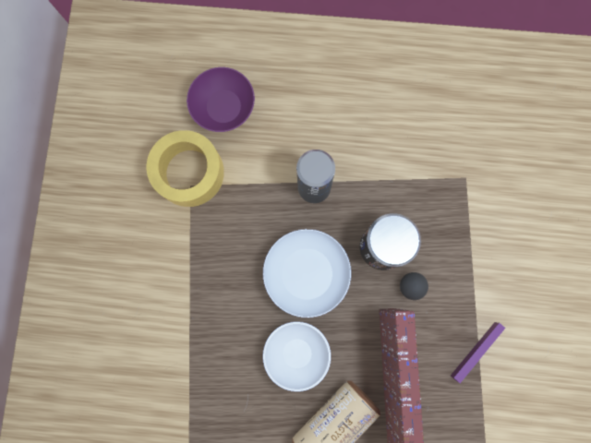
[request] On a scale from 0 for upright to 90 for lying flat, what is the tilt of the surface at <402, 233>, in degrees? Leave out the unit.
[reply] 90
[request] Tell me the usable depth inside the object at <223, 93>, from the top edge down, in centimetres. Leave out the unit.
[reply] 3.1
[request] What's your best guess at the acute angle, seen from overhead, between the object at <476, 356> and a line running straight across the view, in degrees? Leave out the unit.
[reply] 48
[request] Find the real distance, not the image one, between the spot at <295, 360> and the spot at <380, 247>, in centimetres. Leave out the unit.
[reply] 22.9
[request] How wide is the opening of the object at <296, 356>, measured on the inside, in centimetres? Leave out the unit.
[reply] 9.4
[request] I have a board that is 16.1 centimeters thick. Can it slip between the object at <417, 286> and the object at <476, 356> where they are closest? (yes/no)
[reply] No.
